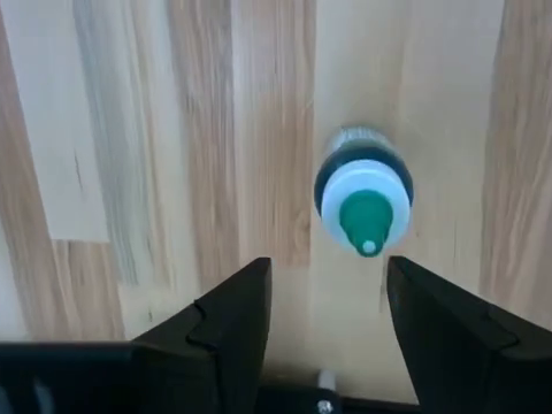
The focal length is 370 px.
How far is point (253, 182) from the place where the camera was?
0.217 metres

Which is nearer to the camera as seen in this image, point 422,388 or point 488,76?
point 422,388

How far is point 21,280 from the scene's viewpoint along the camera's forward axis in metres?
0.275

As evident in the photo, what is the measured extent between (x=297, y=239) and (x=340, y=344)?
0.080 metres

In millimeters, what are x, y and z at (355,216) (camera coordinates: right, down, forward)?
(23, 3, 108)

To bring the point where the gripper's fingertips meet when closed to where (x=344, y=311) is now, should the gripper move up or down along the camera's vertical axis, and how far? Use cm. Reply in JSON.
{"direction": "down", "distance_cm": 4.6}

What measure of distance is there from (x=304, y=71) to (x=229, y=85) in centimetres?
4.1

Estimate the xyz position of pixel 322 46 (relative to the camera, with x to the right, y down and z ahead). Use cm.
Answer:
(2.4, -8.1, 18.6)

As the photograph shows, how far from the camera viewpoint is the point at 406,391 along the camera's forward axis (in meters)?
0.246

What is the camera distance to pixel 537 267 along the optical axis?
202 mm

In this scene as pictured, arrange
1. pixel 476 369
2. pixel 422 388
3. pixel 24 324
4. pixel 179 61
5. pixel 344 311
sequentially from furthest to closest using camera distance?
pixel 24 324
pixel 344 311
pixel 179 61
pixel 422 388
pixel 476 369

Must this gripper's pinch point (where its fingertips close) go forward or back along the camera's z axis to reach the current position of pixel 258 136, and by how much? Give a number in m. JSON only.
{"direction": "forward", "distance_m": 0.099}

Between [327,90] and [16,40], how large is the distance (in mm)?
176

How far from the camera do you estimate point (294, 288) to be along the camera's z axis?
235 mm

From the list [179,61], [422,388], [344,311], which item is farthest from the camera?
[344,311]

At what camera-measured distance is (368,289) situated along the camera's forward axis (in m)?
0.226

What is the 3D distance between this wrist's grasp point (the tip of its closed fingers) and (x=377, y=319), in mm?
142

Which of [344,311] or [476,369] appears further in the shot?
[344,311]

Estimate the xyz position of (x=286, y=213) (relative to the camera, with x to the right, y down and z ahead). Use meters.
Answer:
(0.007, 0.004, 0.220)

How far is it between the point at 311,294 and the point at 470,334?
0.582ft

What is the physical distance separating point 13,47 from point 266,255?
7.32 inches

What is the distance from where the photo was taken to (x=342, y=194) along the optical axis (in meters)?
0.113

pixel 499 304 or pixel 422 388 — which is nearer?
pixel 422 388

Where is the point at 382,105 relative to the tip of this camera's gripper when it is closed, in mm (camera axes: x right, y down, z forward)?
(38, -73, 81)

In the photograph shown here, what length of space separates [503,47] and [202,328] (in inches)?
7.39

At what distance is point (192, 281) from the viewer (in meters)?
0.248

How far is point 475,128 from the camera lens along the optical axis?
0.185 metres
